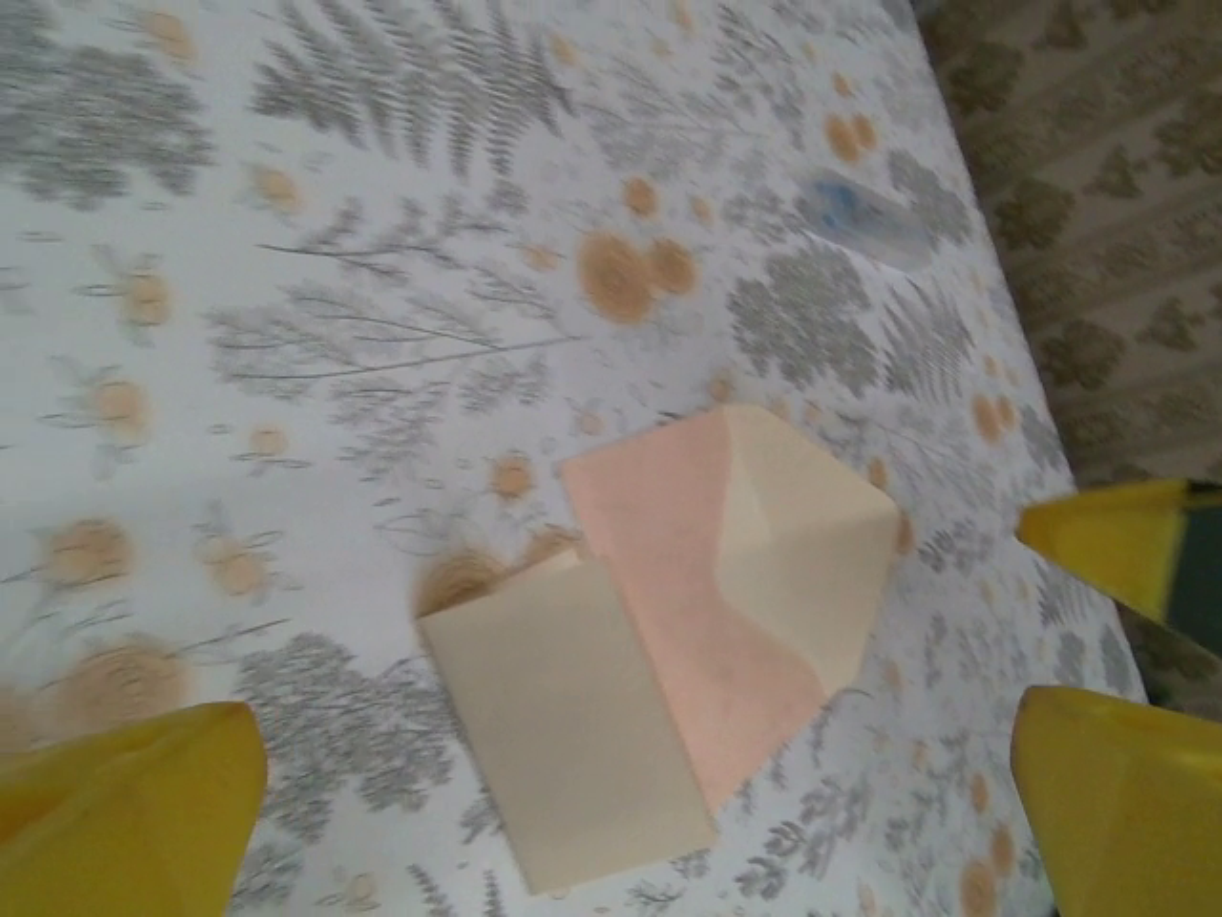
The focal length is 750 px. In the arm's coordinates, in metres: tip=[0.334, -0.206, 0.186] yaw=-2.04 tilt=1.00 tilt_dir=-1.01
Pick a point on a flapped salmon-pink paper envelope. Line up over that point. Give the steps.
Flapped salmon-pink paper envelope: pixel (745, 545)
Going straight down, the gripper lands at: (272, 734)
Error right in the image ~ 0.209 m
Error up in the image ~ 0.086 m
Image right, in the arm's axes = (cos(yaw), sin(yaw)) = (cos(-2.04), sin(-2.04)) = (-0.452, -0.892)
Image up, in the arm's axes = (-sin(yaw), cos(yaw)) = (0.892, -0.452)
Move = error right * image right + error up * image up = 0.209 * (-0.452, -0.892) + 0.086 * (0.892, -0.452) = (-0.018, -0.225) m
New position = tip + move = (0.334, -0.206) + (-0.018, -0.225) = (0.316, -0.431) m
Distance to move = sqrt((-0.018)**2 + (-0.225)**2) = 0.226 m
Lined up to begin with (within 0.02 m)? 0.226 >= 0.02, so no
